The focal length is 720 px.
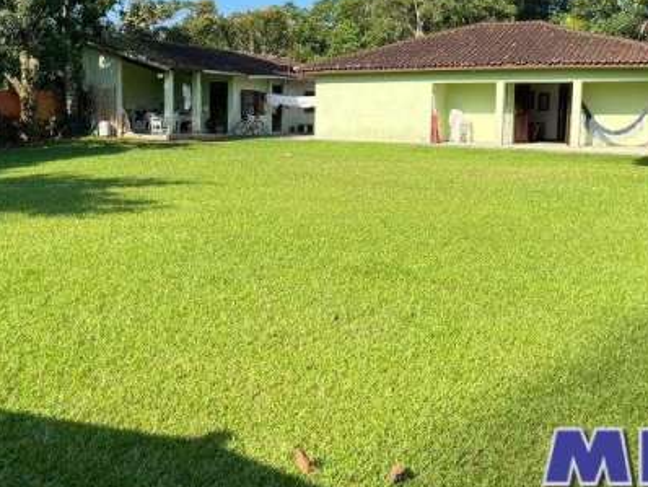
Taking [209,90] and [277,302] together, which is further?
[209,90]

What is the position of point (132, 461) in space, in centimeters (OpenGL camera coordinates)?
(-77, -87, -288)

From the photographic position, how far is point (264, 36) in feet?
166

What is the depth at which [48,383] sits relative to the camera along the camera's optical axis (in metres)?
3.52

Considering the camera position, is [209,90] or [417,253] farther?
[209,90]

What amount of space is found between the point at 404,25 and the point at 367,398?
3908 centimetres

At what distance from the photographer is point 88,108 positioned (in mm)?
26895

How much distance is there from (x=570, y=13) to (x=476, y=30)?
58.6ft

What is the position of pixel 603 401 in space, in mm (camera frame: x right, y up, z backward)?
(1312, -740, -3625)

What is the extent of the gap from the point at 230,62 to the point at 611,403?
1103 inches

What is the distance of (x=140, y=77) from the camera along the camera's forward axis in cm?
2810

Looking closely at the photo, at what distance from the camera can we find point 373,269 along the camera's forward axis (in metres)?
5.99

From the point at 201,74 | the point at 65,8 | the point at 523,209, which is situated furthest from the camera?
the point at 201,74

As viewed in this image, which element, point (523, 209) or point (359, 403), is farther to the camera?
point (523, 209)

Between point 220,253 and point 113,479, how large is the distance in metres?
3.67

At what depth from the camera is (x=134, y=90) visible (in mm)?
27783

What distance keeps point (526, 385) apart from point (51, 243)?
14.7 ft

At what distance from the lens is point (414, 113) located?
82.8 feet

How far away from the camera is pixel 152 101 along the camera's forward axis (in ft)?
94.3

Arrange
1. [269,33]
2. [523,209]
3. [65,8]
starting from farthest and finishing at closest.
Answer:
1. [269,33]
2. [65,8]
3. [523,209]

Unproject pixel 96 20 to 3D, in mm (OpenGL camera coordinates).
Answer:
(-7358, 7229, -22297)

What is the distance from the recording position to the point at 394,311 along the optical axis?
4.87 metres

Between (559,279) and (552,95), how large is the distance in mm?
21518
